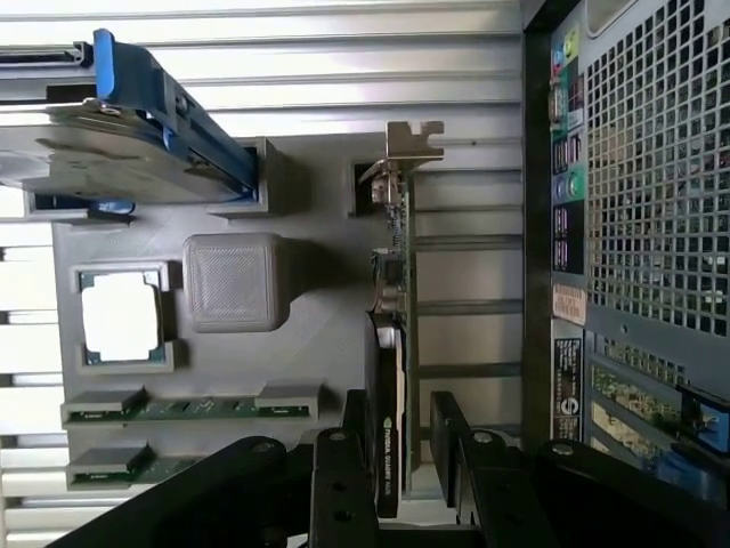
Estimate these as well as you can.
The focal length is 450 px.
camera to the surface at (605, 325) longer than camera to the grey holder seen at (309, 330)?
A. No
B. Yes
A
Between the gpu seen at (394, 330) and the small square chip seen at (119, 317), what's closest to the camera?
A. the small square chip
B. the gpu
B
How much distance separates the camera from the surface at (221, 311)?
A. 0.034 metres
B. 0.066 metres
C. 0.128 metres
C
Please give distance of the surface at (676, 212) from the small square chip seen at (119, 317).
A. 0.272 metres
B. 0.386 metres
A
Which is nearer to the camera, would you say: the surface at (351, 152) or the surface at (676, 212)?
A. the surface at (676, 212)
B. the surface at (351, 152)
A
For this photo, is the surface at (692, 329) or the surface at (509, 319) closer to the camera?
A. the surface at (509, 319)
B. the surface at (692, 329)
B
